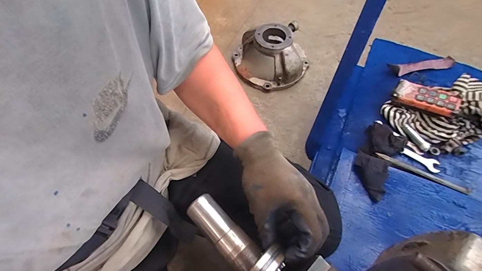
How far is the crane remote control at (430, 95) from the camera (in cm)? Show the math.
Edges: (393, 89), (459, 107)
Physical span across the line of sight ≈ 19.5 cm
Span in the image = √((459 − 393)² + (107 − 89)²) = 68 px
Focal length ≈ 250 px
Distance from the camera = focal length × physical span / span in the image = 250 × 19.5 / 68 = 71.7 cm
